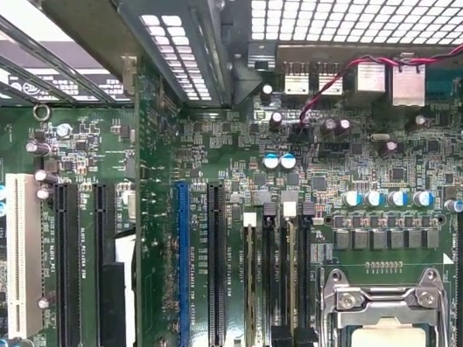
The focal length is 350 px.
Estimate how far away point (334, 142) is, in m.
0.20
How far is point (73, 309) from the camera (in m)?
0.19
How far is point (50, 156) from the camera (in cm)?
19.0
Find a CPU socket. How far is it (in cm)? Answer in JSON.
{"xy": [382, 339], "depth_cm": 19.4}
